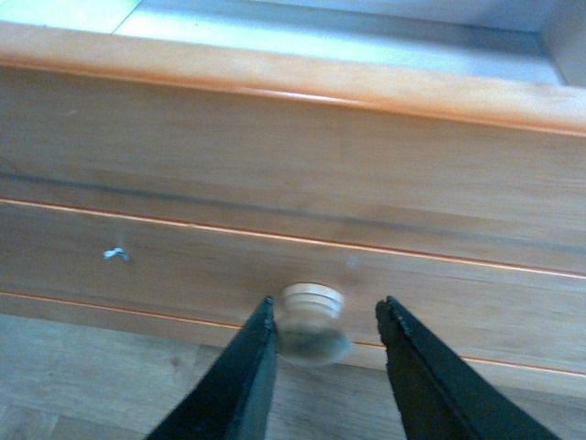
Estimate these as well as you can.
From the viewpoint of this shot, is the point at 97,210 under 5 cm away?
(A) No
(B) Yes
A
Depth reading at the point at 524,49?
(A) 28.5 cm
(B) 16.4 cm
A
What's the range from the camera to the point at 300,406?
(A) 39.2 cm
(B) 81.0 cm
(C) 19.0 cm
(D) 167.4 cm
A
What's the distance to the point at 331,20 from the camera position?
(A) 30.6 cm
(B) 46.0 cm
A
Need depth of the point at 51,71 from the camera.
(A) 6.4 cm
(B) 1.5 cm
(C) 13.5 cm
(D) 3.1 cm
A
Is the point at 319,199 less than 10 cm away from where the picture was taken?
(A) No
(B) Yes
B
